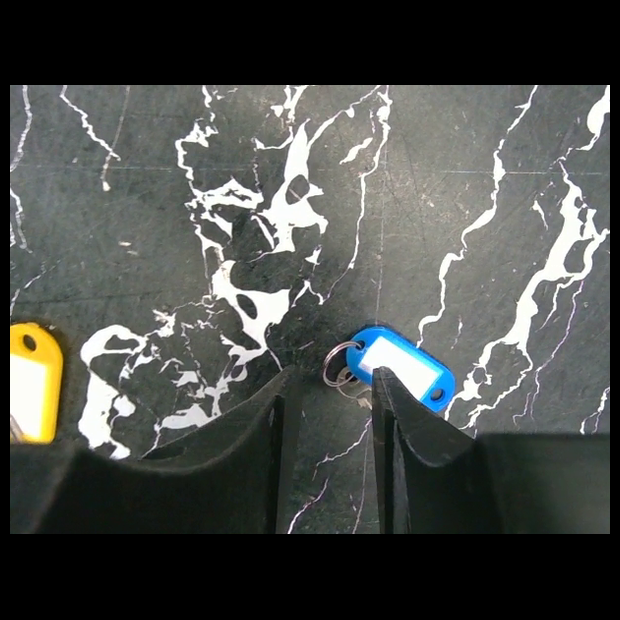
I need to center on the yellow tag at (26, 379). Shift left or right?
Hmm, left.
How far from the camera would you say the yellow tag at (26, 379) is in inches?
Roughly 5.4 in.
